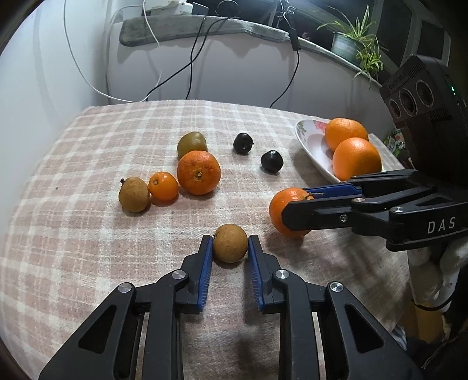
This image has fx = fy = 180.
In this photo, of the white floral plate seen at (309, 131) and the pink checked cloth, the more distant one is the white floral plate.
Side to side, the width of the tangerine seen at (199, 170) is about 3.7 centimeters.
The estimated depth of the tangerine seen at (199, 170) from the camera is 14.3 centimeters.
